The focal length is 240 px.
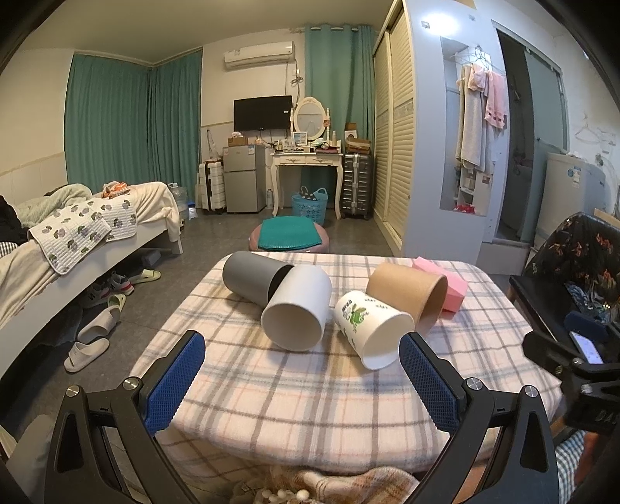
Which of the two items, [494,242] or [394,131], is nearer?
[494,242]

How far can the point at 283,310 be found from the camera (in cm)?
24.5

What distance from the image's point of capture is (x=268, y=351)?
0.268 m

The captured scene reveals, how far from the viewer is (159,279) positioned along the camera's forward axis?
1377 mm

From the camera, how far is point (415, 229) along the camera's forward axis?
1347 millimetres

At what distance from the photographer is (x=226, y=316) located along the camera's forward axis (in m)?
0.324

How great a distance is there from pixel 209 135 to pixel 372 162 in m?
2.124

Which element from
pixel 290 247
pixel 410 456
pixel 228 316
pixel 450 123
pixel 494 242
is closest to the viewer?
pixel 410 456

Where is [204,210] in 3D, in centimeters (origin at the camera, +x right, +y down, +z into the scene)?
(-129.2, -73.9, 294.8)

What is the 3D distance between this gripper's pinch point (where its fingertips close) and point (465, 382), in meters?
0.090

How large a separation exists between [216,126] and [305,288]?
3.173 metres

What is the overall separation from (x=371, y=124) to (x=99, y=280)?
2.966 m

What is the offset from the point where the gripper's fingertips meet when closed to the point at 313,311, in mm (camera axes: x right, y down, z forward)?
(13, 12, 111)

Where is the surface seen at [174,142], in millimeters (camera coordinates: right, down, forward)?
(-1839, -1783, 2767)

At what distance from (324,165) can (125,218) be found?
189.4 centimetres

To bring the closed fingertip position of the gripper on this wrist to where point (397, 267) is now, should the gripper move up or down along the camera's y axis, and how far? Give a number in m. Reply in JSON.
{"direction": "up", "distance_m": 0.033}

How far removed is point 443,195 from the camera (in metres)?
1.232

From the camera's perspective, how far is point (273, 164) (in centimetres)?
234.9

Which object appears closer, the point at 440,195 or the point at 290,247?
the point at 290,247

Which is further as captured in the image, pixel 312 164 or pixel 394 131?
pixel 312 164

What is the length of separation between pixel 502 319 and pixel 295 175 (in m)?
2.627

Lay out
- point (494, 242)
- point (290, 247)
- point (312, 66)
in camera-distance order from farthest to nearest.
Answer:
1. point (312, 66)
2. point (494, 242)
3. point (290, 247)

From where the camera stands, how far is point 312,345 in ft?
0.850

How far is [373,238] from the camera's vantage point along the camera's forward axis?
6.568 ft

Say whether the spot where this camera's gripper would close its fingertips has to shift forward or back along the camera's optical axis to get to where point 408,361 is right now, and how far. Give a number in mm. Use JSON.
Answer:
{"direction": "back", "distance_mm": 35}

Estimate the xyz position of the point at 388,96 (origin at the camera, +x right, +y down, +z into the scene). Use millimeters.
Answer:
(764, -1479, 1603)

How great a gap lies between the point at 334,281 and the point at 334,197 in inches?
91.79
